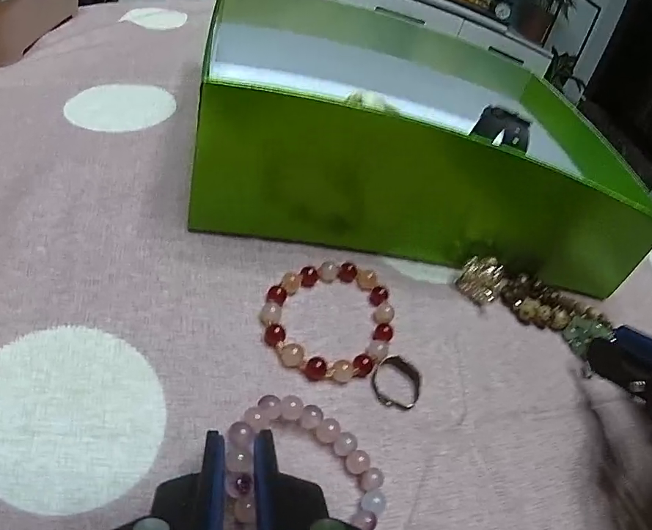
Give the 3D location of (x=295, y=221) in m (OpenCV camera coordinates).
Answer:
(-0.013, -0.019, 0.198)

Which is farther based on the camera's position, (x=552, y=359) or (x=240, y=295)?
(x=552, y=359)

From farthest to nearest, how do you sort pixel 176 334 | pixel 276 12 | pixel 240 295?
1. pixel 276 12
2. pixel 240 295
3. pixel 176 334

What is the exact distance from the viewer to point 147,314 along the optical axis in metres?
0.158

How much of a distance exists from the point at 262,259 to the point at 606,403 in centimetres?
20.0

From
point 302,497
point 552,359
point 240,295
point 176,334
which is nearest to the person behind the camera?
point 302,497

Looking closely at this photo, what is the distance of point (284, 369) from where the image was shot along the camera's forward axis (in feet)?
0.527

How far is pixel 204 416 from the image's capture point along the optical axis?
13.8 cm

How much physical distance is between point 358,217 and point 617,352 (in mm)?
146

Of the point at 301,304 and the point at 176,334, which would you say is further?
the point at 301,304

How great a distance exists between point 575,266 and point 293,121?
7.36 inches

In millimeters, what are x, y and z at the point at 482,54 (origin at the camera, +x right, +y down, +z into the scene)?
(143, -184, 346)

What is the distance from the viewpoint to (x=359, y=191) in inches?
7.44

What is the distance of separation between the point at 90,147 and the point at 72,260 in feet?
0.286

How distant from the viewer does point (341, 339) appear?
0.585 feet

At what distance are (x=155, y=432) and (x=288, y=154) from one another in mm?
113

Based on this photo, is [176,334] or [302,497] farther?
[176,334]

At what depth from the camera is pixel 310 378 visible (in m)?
0.161

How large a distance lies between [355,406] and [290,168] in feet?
0.308

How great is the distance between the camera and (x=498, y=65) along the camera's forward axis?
355 millimetres

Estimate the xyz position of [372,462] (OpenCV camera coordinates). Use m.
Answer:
(0.018, 0.067, 0.145)

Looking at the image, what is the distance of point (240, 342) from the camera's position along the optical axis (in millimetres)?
162

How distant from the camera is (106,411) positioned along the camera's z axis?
0.417ft
